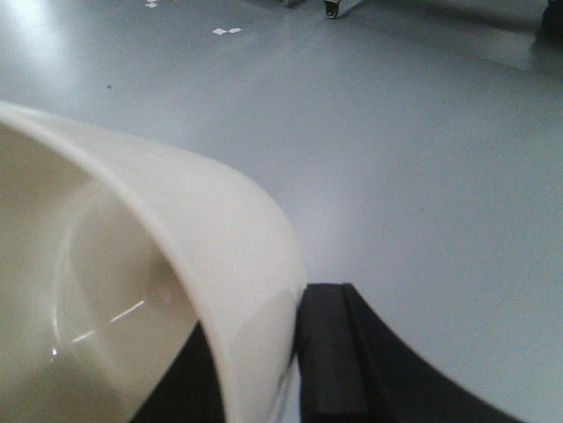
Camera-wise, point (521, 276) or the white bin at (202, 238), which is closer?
white bin at (202, 238)
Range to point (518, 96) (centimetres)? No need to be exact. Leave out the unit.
174
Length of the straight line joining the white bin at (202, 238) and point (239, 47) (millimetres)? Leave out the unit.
2161
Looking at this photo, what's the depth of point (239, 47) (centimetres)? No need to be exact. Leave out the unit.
213
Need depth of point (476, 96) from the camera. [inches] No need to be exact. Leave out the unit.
69
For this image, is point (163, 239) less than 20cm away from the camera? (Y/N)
Y
